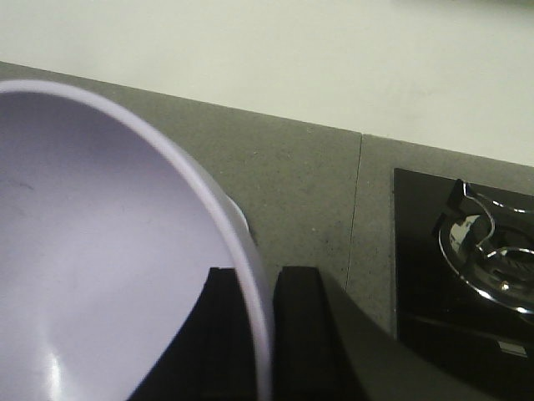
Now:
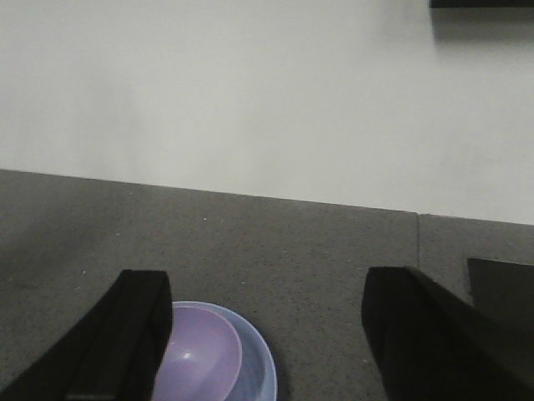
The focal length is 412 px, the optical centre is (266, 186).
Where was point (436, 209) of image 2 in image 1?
[377, 131]
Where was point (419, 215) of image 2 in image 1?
[362, 134]
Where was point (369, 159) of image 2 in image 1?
[330, 83]
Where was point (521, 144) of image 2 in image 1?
[448, 82]
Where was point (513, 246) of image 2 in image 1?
[429, 162]
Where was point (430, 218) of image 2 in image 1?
[371, 138]
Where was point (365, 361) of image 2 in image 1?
[313, 229]
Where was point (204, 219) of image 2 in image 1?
[184, 121]
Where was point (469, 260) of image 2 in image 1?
[395, 169]
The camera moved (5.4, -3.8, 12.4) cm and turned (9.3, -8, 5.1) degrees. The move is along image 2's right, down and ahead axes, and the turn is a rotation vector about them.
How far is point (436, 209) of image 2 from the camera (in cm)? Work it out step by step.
Match in image 1: (377, 131)
Lens distortion: small
Corrected for the turn = (377, 131) rotated by (-9.3, 8, -5.1) degrees = (437, 185)
Parallax in y = 185 − 209 = -24 px
Pixels from centre = 185 − 186 = -1 px
Depth = (focal length × move down − pixels from centre × move ahead) / parallax = (412 × (-3.8) − (-1) × 12.4) / (-24) = (-1565.6 − (-12.4)) / (-24) = -1553.2 / (-24) = 64.7 cm
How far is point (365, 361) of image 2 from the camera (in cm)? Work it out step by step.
Match in image 1: (313, 229)
Lens distortion: small
Corrected for the turn = (313, 229) rotated by (-9.3, 8, -5.1) degrees = (382, 293)
Parallax in y = 293 − 361 = -68 px
Pixels from centre = 293 − 186 = 107 px
Depth = (focal length × move down − pixels from centre × move ahead) / parallax = (412 × (-3.8) − 107 × 12.4) / (-68) = (-1565.6 − 1326.8) / (-68) = -2892.4 / (-68) = 42.5 cm
